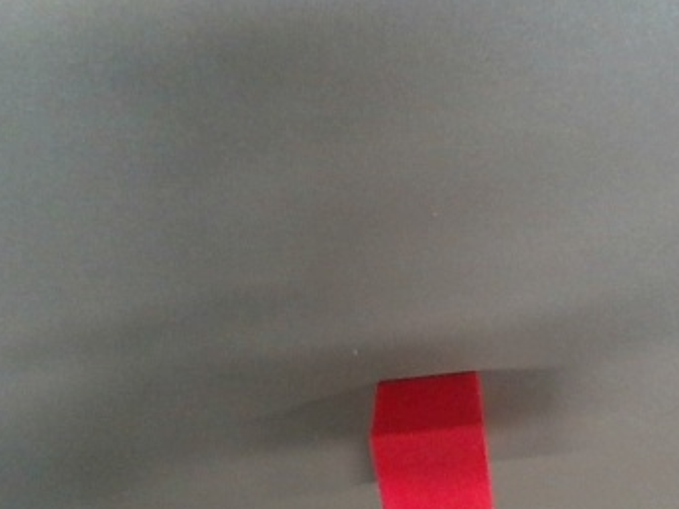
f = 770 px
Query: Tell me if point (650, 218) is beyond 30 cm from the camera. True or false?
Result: False.
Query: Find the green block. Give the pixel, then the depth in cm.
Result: Not in this picture.
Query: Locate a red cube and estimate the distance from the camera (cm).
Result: (435, 452), 22.8 cm
